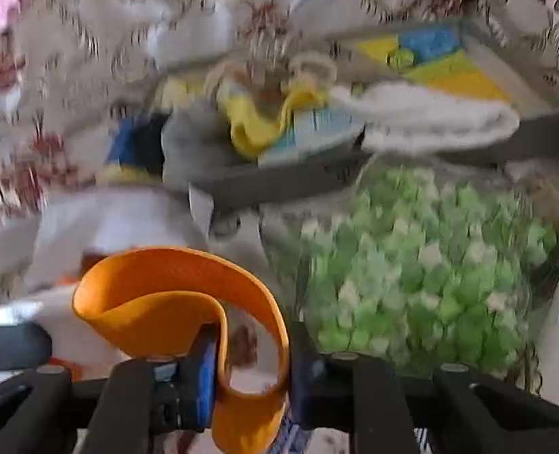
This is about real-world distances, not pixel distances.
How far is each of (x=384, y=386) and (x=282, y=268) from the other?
17.5cm

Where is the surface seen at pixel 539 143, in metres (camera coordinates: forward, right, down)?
(0.325, 0.187, -0.059)

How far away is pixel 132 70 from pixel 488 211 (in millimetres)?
442

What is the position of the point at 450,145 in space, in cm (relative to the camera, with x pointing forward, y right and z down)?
(28.9, 10.3, -4.9)

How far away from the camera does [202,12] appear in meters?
0.577

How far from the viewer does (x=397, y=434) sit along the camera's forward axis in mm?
69

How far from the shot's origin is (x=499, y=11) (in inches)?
21.43

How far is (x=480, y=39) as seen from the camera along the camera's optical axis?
1.549 feet

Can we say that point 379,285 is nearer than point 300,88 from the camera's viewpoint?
Yes

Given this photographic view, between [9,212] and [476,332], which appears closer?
[476,332]

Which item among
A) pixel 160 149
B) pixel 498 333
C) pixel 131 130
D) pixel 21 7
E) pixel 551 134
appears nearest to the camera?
pixel 498 333

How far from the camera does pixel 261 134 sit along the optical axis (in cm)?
34.4

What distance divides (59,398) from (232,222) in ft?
0.880

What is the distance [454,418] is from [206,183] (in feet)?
0.927

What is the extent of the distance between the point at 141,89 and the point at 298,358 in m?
0.485

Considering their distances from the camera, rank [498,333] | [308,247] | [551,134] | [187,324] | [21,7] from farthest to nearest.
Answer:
[21,7]
[551,134]
[308,247]
[498,333]
[187,324]

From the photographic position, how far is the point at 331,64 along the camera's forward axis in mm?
337

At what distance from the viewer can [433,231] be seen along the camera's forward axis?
0.786 ft

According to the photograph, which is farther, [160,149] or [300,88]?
[160,149]

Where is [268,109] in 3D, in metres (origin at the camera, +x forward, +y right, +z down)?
(0.360, -0.008, -0.085)

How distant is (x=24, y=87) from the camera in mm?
548

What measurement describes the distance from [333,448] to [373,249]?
97 millimetres

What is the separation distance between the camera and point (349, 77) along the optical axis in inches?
14.62
